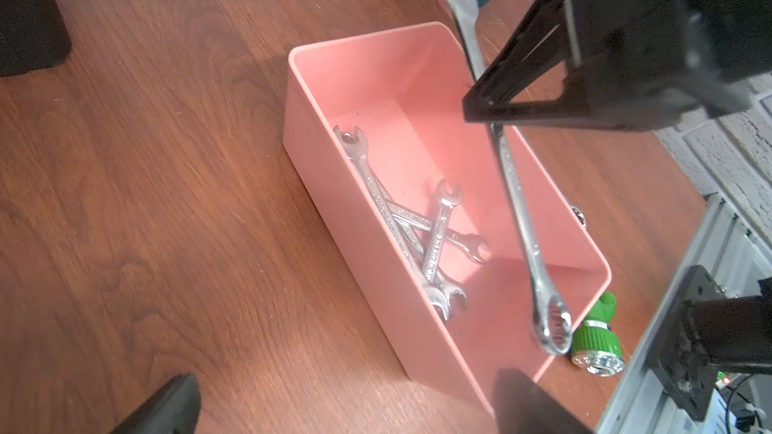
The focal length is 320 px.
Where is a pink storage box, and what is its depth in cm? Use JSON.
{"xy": [389, 81], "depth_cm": 29.5}
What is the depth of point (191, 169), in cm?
23.2
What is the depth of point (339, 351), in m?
0.225
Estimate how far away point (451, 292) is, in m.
0.268
